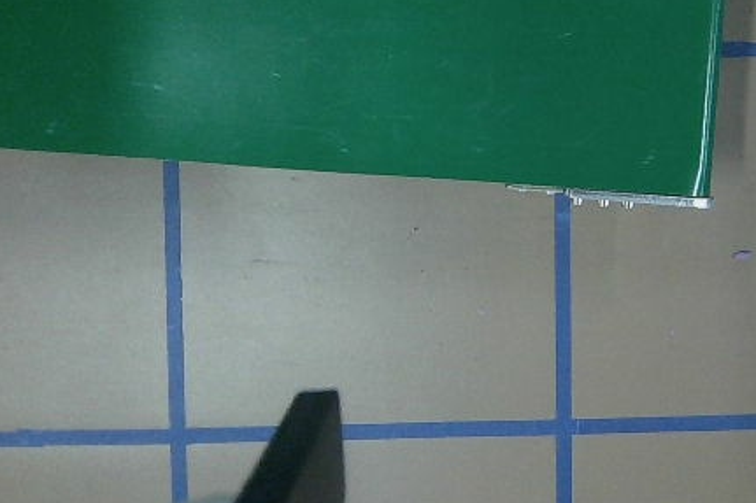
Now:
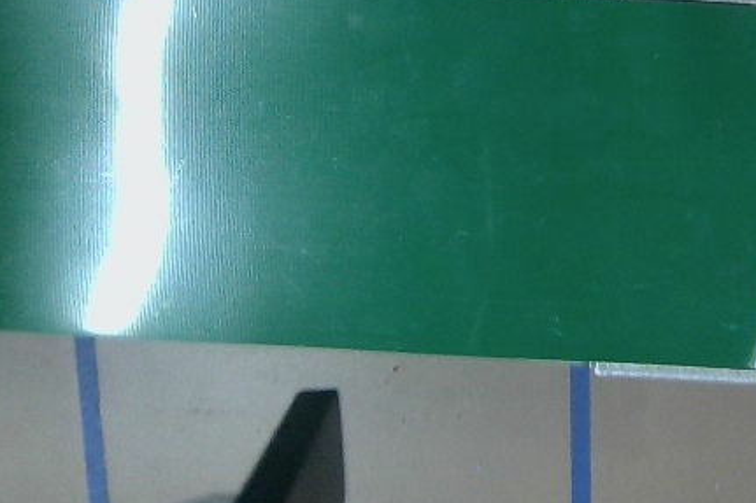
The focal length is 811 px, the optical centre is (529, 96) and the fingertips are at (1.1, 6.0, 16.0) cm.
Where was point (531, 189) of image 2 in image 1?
[519, 53]
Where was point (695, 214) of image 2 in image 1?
[643, 76]
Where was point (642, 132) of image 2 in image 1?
[604, 13]
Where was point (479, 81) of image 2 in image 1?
out of view
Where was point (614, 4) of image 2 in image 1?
out of view
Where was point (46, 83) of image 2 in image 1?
out of view
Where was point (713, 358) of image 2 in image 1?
[660, 186]
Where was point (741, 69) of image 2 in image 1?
out of view
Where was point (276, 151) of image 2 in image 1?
[323, 19]
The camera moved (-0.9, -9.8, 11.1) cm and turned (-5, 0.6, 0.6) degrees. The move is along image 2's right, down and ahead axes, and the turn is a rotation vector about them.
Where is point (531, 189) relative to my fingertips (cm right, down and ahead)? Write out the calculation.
Same point in image 1: (519, 53)
Lens distortion: small
Corrected for the turn = (519, 53) rotated by (5, -0.6, -0.6) degrees = (510, -18)
Shift in y = -18 − 189 = -207 px
Pixels from centre = -18 − 96 = -114 px
Depth = (focal length × move down − pixels from centre × move ahead) / shift = (811 × (-9.8) − (-114) × 11.1) / (-207) = (-7947.8 − (-1265.4)) / (-207) = -6682.4 / (-207) = 32.3 cm
Right of the camera = (x − centre x) × depth / focal length = (531 − 529) × 32.3 / 811 = 0.1 cm
Down from the camera = (y − centre y) × depth / focal length = (189 − 96) × 32.3 / 811 = 3.7 cm
Offset = (right, down, depth) − fingertips = (0.1, 3.7, 32.3) − (1.1, 6.0, 16.0) = (-1.0, -2.3, 16.3) cm
Between the fingers? no
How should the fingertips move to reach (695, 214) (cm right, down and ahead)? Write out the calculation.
Same point in image 1: (643, 76)
Lens distortion: small
Corrected for the turn = (643, 76) rotated by (5, -0.6, -0.6) degrees = (634, 4)
Shift in y = 4 − 214 = -210 px
Pixels from centre = 4 − 96 = -92 px
Depth = (focal length × move down − pixels from centre × move ahead) / shift = (811 × (-9.8) − (-92) × 11.1) / (-210) = (-7947.8 − (-1021.2)) / (-210) = -6926.6 / (-210) = 33.0 cm
Right of the camera = (x − centre x) × depth / focal length = (695 − 529) × 33.0 / 811 = 6.8 cm
Down from the camera = (y − centre y) × depth / focal length = (214 − 96) × 33.0 / 811 = 4.8 cm
Offset = (right, down, depth) − fingertips = (6.8, 4.8, 33.0) − (1.1, 6.0, 16.0) = (5.7, -1.2, 17.0) cm
Between the fingers? no
